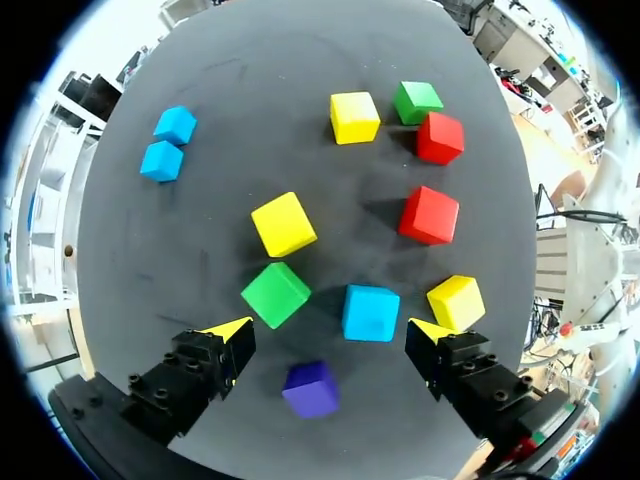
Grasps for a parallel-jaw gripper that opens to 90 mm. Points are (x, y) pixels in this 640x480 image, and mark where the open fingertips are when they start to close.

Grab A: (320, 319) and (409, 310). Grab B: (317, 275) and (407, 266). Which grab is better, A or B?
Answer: A

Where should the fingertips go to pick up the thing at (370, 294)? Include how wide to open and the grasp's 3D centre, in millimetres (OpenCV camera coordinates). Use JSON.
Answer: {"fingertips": [[328, 305], [402, 310]], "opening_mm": 52, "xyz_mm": [26, 45, 139]}

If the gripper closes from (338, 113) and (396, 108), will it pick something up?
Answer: No

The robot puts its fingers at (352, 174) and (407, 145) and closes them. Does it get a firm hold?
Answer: No

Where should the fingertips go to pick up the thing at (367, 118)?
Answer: [[320, 129], [382, 121]]

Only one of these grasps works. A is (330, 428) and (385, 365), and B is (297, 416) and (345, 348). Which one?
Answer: B

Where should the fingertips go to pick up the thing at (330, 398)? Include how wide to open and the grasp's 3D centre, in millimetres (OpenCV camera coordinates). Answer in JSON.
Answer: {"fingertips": [[296, 349], [325, 414]], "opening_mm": 69, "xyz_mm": [-14, 109, 136]}

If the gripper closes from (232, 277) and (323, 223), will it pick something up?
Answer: No

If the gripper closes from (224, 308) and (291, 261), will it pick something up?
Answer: No

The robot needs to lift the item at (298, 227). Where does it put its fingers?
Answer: [[240, 249], [338, 202]]

